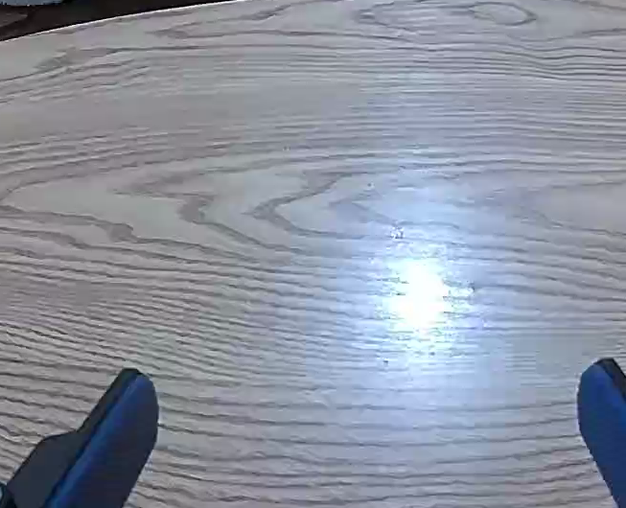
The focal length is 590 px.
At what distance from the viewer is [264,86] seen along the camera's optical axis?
12.99 inches

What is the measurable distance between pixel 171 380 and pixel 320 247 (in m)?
0.083

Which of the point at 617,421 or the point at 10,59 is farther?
the point at 10,59

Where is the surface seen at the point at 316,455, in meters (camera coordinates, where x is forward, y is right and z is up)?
(0.192, 0.000, -0.068)

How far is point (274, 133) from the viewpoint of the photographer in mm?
301

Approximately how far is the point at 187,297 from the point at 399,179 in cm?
10.8

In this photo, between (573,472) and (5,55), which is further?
(5,55)

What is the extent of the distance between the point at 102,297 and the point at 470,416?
0.162 metres

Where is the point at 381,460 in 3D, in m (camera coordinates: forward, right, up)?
(0.187, 0.021, -0.069)

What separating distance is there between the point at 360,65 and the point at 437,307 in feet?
0.555

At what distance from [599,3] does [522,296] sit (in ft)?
0.824

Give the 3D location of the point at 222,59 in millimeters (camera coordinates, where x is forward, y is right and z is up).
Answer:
(357, -59, 122)

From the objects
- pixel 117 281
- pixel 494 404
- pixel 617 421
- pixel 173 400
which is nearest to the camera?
pixel 617 421

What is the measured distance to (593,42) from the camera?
0.312 meters

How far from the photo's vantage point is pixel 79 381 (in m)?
0.225

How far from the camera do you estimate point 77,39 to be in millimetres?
421

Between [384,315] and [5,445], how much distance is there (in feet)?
0.543

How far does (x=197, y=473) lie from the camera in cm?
19.4

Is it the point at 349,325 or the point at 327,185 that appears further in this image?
the point at 327,185

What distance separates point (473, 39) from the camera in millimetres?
329

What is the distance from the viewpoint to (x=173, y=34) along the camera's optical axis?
0.392m

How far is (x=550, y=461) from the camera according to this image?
17.4cm

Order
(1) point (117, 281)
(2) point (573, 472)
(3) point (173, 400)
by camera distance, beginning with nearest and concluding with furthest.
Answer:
(2) point (573, 472), (3) point (173, 400), (1) point (117, 281)
